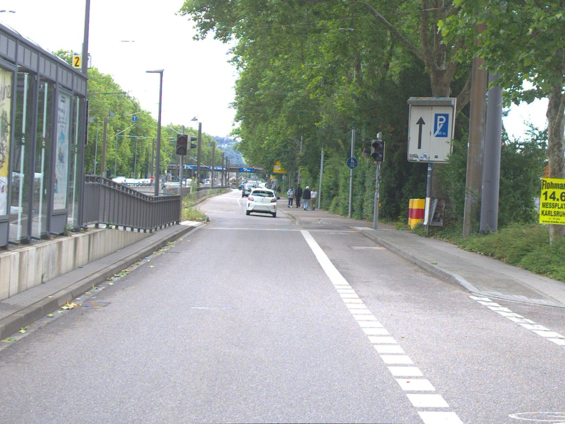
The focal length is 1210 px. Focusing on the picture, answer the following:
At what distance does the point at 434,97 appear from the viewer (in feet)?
152

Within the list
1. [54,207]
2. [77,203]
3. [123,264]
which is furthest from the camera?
[123,264]

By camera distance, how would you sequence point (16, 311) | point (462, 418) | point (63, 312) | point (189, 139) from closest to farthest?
point (462, 418)
point (16, 311)
point (63, 312)
point (189, 139)

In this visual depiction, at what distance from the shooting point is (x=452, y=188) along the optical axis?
128ft

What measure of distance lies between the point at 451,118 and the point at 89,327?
25924 millimetres

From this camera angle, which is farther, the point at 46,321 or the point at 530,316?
the point at 530,316

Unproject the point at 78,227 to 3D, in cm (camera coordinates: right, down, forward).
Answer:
(-315, 24, 1866)

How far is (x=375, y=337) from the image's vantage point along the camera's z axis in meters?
12.2

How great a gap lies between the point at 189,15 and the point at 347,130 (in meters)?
28.2

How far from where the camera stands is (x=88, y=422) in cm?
776

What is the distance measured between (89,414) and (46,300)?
6.47m

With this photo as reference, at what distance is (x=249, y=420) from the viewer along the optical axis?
781cm

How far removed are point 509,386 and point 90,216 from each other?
38.8ft

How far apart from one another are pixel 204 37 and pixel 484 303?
988 inches

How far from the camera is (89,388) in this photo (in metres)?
8.86

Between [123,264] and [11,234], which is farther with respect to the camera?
[123,264]

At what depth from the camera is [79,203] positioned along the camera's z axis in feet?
61.3

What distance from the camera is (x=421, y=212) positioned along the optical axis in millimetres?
44766

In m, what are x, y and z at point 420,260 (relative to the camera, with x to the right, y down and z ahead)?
(2.90, 1.02, 25.48)

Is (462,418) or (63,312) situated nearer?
(462,418)

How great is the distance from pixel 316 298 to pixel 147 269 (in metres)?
5.68

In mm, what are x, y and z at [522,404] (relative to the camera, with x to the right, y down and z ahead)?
(1719, 1368, 8661)

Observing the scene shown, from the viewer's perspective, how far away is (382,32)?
1738 inches
